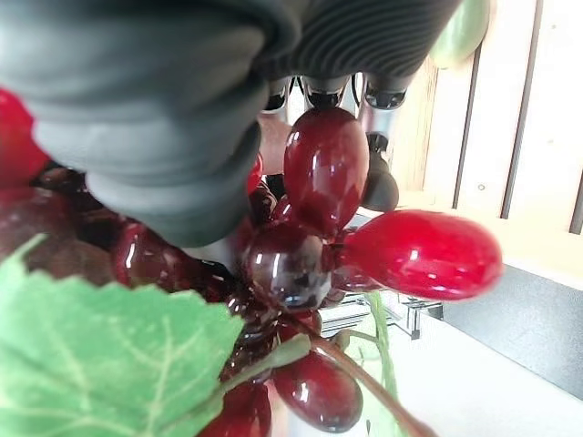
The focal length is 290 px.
Tell me the distance from the viewpoint to the point at (427, 273).
=> 84 mm.
How far apart, point to point, are the point at (239, 140) and the point at (411, 79)?
=> 74 mm.
How much distance separates the camera from the point at (40, 284)?
=> 54 mm.
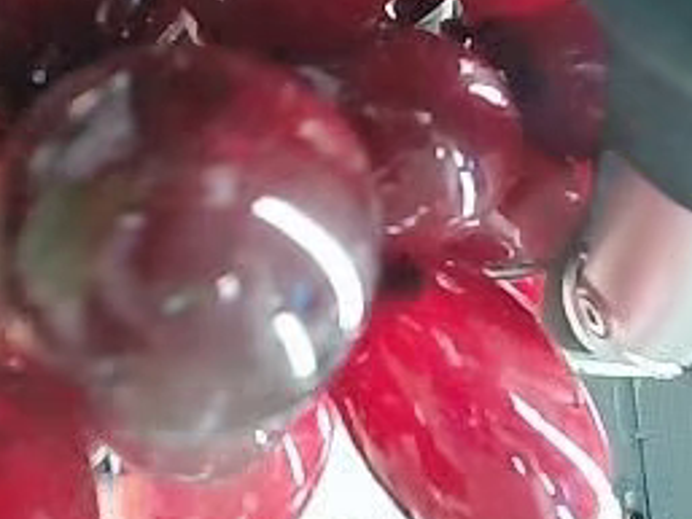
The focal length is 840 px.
Tell me the distance from the viewpoint to the point at (310, 264).
=> 54 mm.
How far apart, point to point, are the point at (310, 264) and the point at (381, 219)?
=> 14 mm.
How much distance separates the camera from the point at (601, 162)?
=> 72 mm.
